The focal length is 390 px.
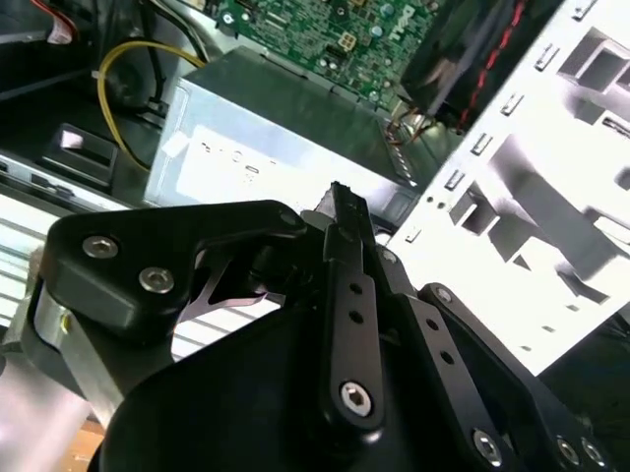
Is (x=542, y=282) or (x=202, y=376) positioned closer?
(x=202, y=376)

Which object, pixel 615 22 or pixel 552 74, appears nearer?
pixel 552 74

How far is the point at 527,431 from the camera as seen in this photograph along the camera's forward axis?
8.4cm

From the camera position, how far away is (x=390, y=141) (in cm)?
27.7

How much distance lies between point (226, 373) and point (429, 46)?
242 mm

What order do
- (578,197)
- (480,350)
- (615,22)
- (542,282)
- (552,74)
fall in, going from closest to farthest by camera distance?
1. (480,350)
2. (552,74)
3. (615,22)
4. (578,197)
5. (542,282)

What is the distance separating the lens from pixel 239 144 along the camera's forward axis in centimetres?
21.0

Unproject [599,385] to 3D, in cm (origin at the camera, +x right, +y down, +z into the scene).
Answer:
(135.2, 72.5, 182.1)

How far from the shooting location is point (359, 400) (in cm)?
6.7

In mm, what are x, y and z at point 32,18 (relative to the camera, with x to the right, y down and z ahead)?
(-193, -147, 265)

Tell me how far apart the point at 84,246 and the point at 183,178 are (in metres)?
0.152

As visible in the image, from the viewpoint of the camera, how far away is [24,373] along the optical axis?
1.317ft

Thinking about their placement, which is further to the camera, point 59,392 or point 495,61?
point 59,392

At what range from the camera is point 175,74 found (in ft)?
1.104

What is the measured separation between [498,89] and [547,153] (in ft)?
0.720

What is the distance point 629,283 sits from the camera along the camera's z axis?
0.263 metres

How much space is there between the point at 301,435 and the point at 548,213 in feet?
1.118

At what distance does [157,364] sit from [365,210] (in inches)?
3.95

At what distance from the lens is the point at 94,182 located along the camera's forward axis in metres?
0.223

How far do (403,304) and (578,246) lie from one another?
25.2 centimetres

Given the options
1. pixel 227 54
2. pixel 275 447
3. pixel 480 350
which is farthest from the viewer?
pixel 227 54

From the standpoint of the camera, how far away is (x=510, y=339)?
496mm

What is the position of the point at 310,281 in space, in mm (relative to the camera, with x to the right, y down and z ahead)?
(-1, 14, 109)
